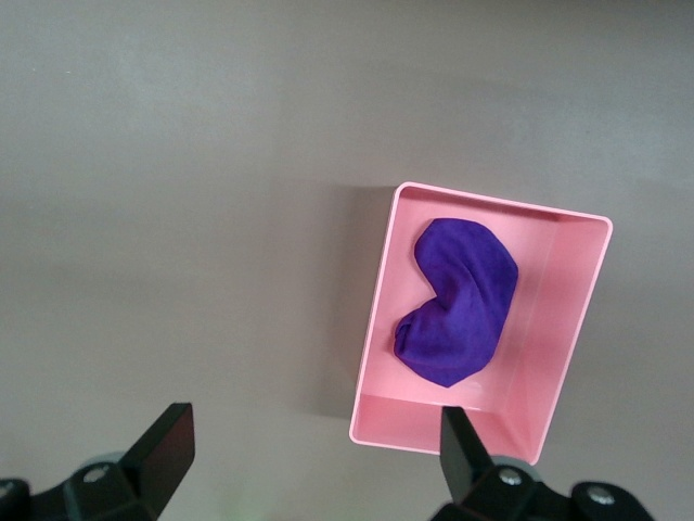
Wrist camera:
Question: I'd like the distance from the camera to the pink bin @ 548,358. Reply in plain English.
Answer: Approximately 53.2 cm.

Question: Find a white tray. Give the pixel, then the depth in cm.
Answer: I can't find the white tray in this picture.

